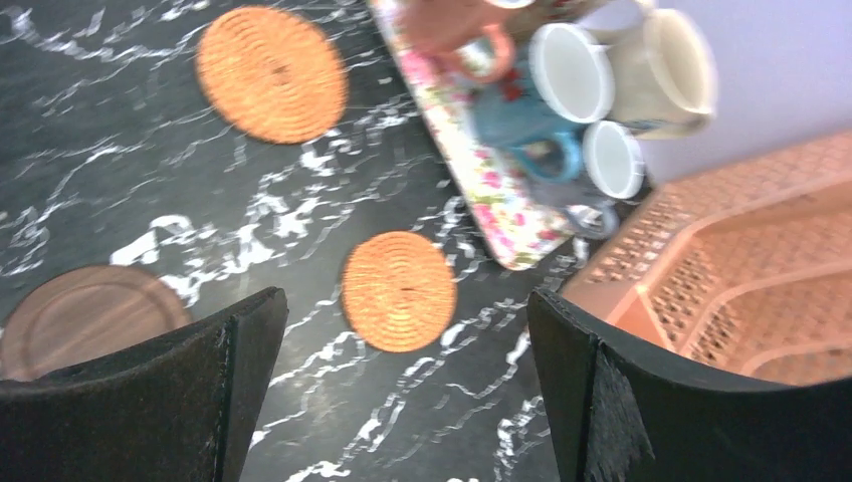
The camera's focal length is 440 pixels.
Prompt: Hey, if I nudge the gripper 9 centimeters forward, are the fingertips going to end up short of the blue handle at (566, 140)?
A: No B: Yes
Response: B

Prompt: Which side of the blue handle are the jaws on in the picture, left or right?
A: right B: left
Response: B

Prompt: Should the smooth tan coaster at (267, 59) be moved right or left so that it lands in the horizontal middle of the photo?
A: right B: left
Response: A

